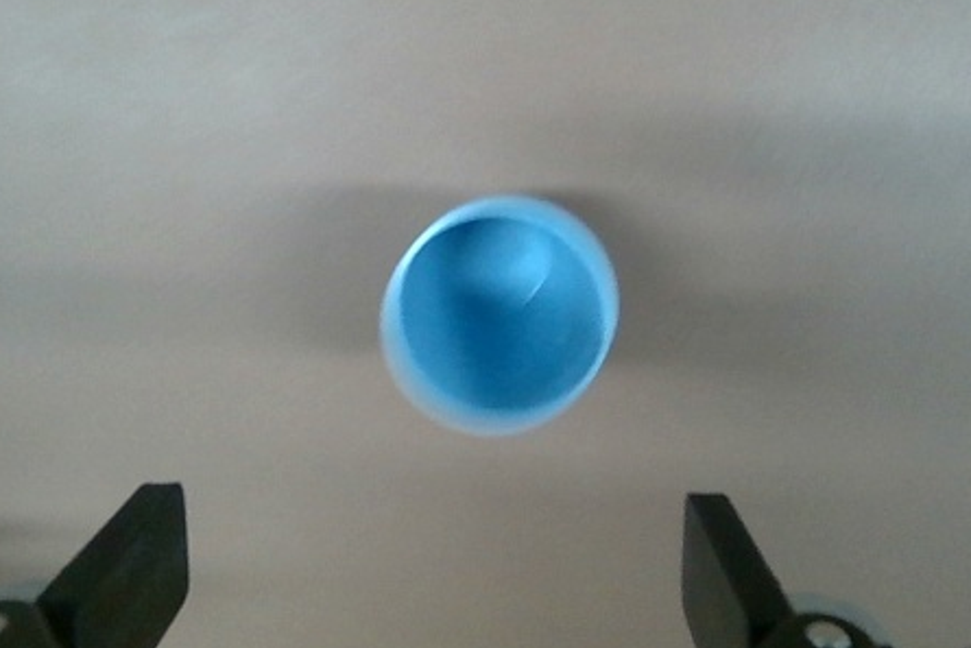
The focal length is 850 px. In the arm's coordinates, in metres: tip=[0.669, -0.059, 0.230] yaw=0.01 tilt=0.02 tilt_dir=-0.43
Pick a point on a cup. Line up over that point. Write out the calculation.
Cup: at (502, 313)
Spot straight below the gripper: (460, 306)
Offset right in the image ≈ 0.019 m
Offset up in the image ≈ -0.004 m
Image right, in the arm's axes = (cos(yaw), sin(yaw)) = (cos(0.01), sin(0.01)) = (1.000, 0.010)
Image up, in the arm's axes = (-sin(yaw), cos(yaw)) = (-0.010, 1.000)
Move = offset right × image right + offset up × image up = 0.019 × (1.000, 0.010) + (-0.004) × (-0.010, 1.000) = (0.019, -0.004) m
Target = tip + move = (0.669, -0.059) + (0.019, -0.004) = (0.688, -0.063) m
Length of the move = √(0.019² + (-0.004)²) = 0.019 m
Lined up to begin with (within 0.02 m)? 0.019 < 0.02, so yes
